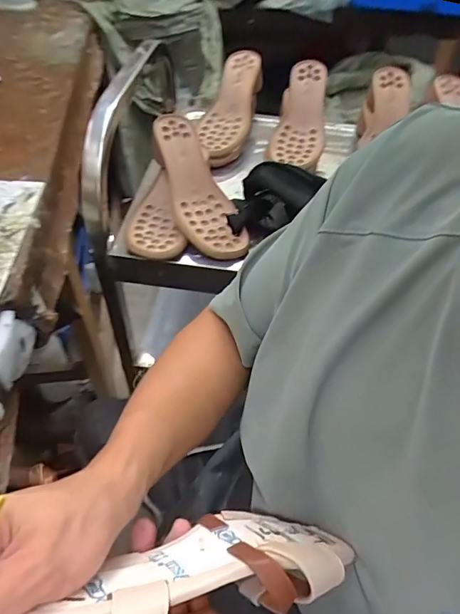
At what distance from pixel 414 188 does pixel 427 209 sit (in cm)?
1.8

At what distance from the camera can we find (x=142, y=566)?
0.819 ft

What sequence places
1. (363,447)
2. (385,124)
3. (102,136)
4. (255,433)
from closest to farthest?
(363,447), (255,433), (102,136), (385,124)

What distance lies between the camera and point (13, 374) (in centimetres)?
57.1

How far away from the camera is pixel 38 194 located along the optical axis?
723mm

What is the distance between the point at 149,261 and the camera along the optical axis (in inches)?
23.25

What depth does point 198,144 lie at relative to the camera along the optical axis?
0.665 m

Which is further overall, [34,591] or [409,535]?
[409,535]

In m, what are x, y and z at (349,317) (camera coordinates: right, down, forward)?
(0.075, 0.007, 0.274)

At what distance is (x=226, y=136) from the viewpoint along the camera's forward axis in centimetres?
76.6

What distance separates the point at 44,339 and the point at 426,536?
58.4 cm

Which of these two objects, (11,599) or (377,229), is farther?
(377,229)

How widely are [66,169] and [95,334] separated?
475 millimetres

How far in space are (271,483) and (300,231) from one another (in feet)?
0.640

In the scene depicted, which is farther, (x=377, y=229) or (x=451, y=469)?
(x=377, y=229)

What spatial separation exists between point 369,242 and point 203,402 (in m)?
0.182

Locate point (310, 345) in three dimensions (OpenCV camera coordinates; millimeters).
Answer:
(56, 26, 302)

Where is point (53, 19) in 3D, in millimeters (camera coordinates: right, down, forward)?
(-505, -823, 1248)

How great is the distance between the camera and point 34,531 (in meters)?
0.207

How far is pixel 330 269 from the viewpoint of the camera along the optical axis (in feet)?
0.967

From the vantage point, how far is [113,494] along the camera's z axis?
24.8 cm

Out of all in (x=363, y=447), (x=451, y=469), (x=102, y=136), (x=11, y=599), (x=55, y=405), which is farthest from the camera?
(x=55, y=405)
